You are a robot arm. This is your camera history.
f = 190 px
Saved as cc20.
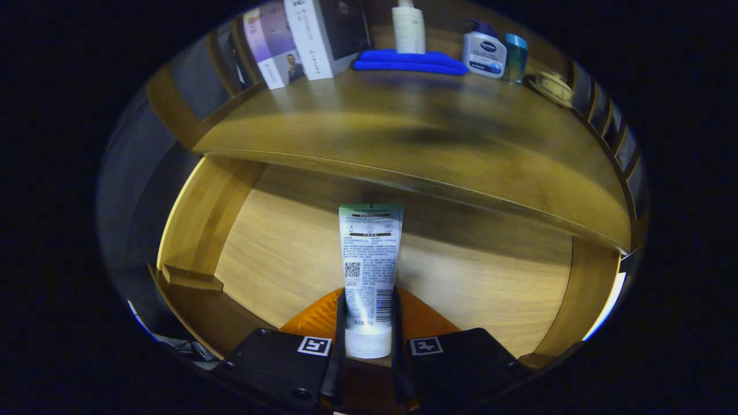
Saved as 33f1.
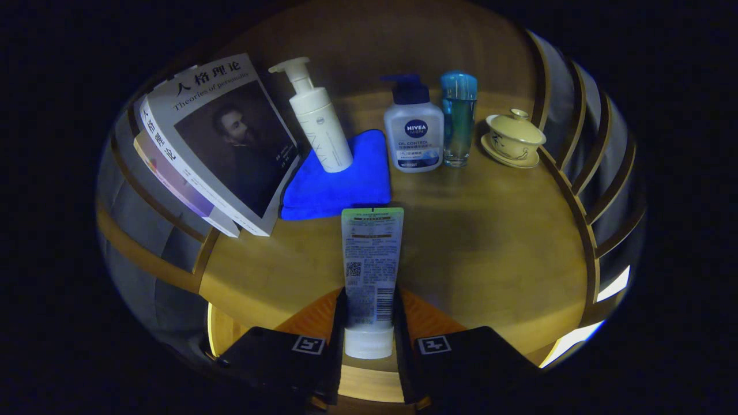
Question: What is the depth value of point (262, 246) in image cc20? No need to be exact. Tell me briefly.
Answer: Around 0.20m.

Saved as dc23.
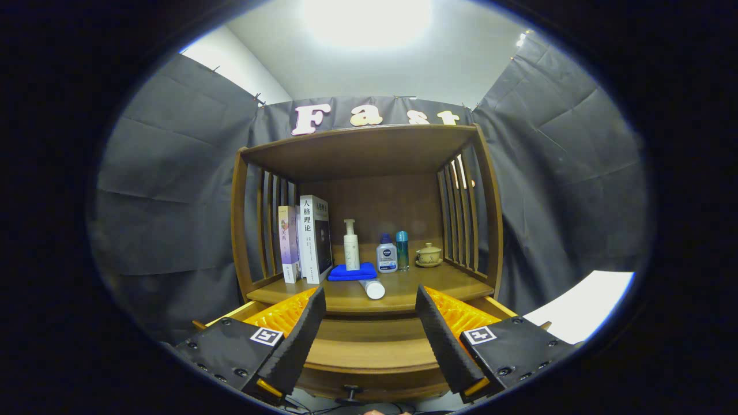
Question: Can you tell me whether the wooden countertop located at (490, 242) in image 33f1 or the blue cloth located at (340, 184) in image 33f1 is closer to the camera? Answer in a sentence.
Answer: The wooden countertop sits closer.

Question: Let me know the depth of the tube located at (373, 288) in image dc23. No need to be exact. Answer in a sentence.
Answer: The tube located at (373, 288) in image dc23 sits about 0.33m away.

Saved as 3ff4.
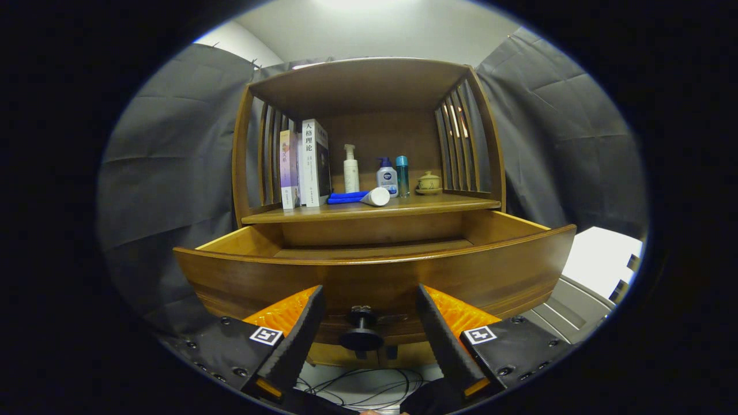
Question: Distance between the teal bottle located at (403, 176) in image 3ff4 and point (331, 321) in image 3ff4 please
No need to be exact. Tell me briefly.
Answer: Somewhere around 0.48m.

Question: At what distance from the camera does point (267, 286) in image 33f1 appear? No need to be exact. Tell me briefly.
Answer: Roughly 0.17m.

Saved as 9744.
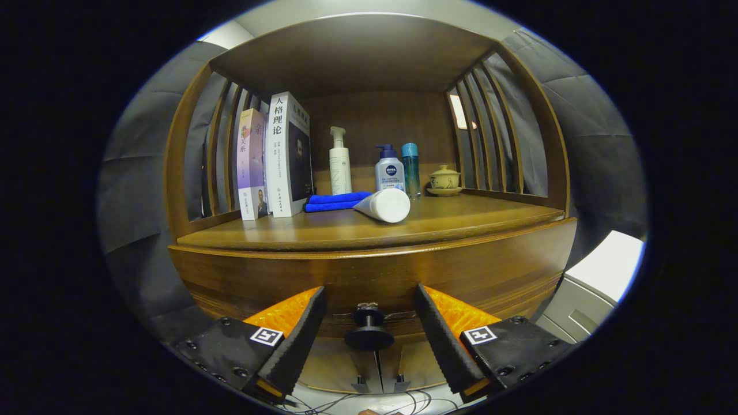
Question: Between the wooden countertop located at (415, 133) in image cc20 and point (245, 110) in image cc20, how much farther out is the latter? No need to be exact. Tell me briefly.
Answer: Close to 0.05m.

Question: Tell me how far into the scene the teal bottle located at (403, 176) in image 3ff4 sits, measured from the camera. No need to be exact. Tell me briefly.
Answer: Approximately 0.54m.

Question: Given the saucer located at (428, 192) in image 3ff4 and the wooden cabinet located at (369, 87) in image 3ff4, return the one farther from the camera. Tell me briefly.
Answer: The saucer, by depth.

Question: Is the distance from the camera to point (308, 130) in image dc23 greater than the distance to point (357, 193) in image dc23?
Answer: Yep.

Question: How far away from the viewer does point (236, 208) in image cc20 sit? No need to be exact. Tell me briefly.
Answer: Maybe 0.22m.

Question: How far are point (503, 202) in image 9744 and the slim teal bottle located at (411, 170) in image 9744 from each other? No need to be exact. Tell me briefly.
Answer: Approximately 0.20m.

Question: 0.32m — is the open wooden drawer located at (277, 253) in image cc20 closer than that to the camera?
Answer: Yep.

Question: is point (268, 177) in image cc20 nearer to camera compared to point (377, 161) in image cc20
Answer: Nope.

